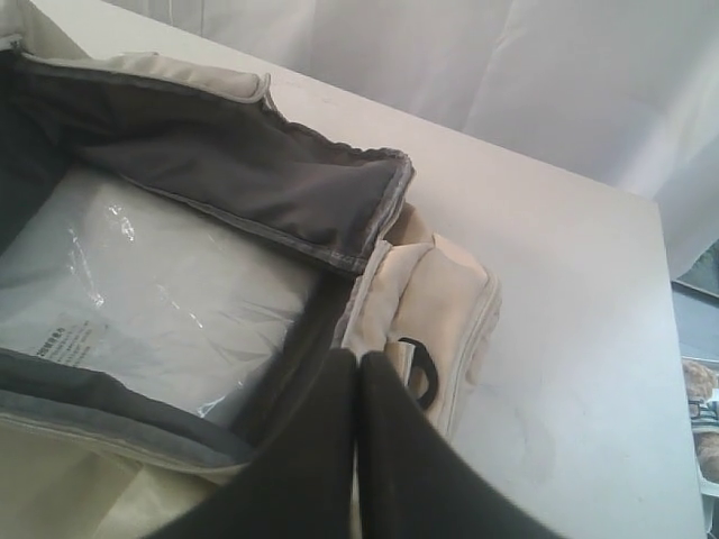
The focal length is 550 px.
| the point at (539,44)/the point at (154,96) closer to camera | the point at (154,96) |
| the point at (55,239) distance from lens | 0.420 metres |
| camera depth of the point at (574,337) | 0.536 metres |
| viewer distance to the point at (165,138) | 0.413 metres |
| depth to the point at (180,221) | 0.442 metres |
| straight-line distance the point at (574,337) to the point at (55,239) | 0.460 metres |
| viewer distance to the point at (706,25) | 0.624 metres |
